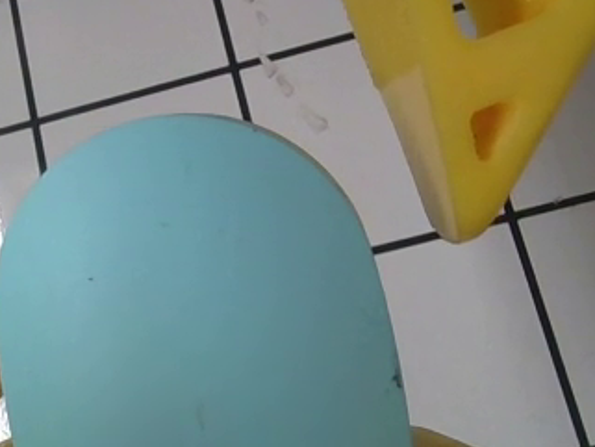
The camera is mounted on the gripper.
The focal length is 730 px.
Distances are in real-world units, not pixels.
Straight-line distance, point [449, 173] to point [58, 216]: 4.0 cm.
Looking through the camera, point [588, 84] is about 33.8 cm away.
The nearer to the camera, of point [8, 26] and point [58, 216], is point [58, 216].
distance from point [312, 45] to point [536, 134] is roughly 27.8 cm
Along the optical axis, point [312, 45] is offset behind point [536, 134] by 26.8 cm.
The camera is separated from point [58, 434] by 7.1 cm.
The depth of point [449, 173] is 7.8 cm.
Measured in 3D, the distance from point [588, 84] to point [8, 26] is 27.5 cm.
